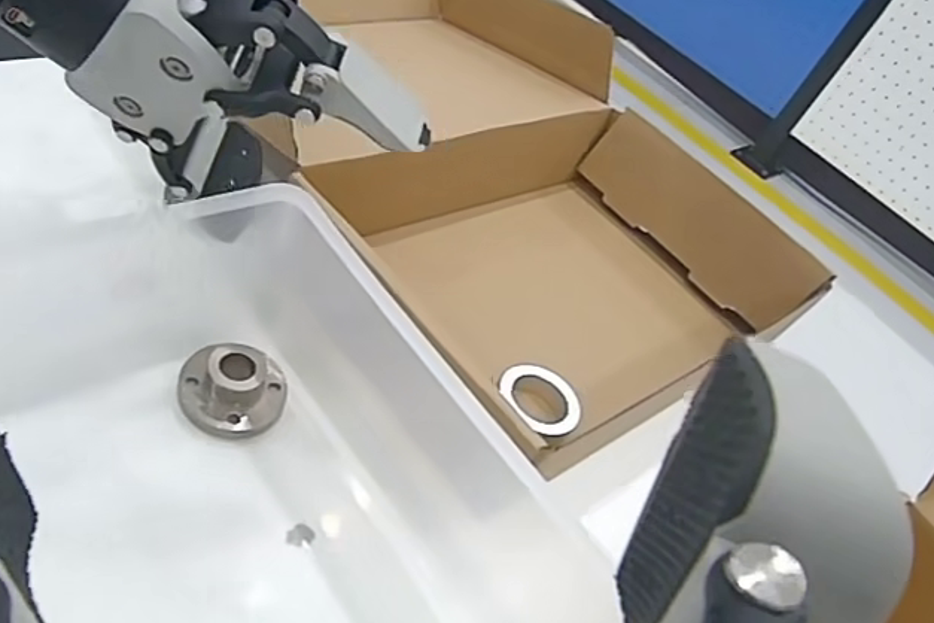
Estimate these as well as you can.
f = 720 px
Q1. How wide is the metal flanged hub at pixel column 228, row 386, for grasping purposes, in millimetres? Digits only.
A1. 52

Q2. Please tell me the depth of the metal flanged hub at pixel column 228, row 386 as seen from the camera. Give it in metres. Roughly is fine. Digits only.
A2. 0.35

